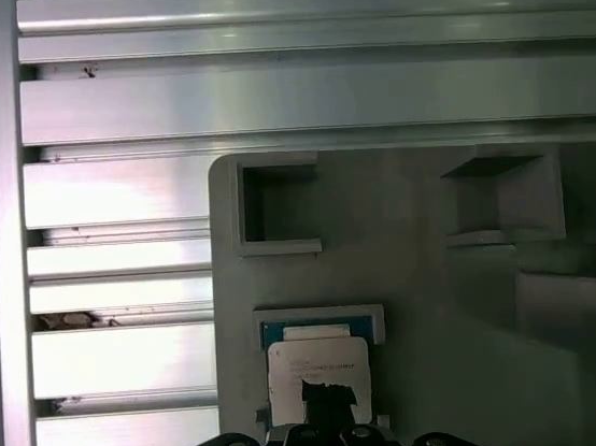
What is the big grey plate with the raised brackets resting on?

The grey plate is resting on a slatted, silvery metal surface.

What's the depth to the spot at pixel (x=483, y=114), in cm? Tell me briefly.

Approximately 20.9 centimeters.

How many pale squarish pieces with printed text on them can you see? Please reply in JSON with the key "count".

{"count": 1}

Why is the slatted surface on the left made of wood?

It isn't wood; it looks like metal.

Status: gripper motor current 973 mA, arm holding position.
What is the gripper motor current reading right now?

The gripper motor current is 973 mA.

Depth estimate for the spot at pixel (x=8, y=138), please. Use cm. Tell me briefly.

That's 20.3 centimeters.

